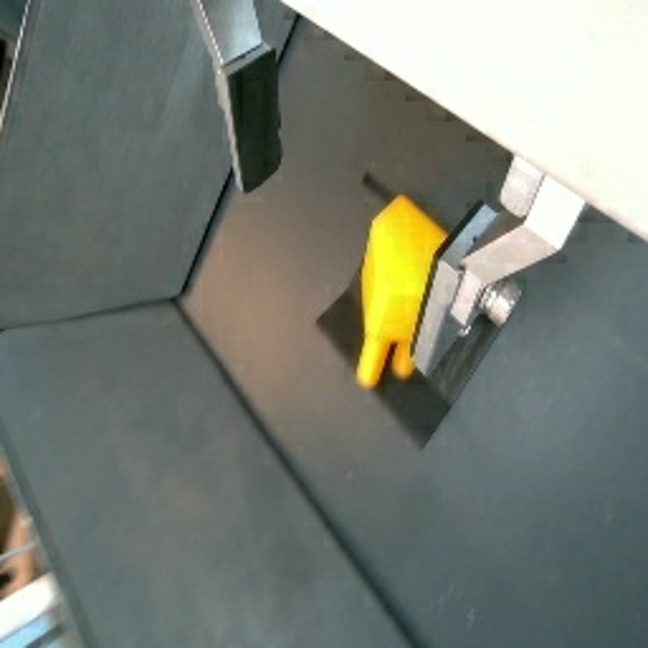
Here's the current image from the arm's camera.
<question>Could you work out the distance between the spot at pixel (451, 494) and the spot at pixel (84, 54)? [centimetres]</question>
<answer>Estimated: 45.5 cm.</answer>
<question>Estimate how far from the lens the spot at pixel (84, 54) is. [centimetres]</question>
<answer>Roughly 37.6 cm from the viewpoint.</answer>
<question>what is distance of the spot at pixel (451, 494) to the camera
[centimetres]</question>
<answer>Its depth is about 33.1 cm.</answer>
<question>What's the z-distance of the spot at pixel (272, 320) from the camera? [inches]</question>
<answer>That's 16.3 in.</answer>
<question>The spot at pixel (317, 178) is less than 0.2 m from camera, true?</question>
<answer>no</answer>
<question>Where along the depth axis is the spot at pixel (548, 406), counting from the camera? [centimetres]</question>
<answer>The camera is 29.6 cm from the spot at pixel (548, 406).</answer>
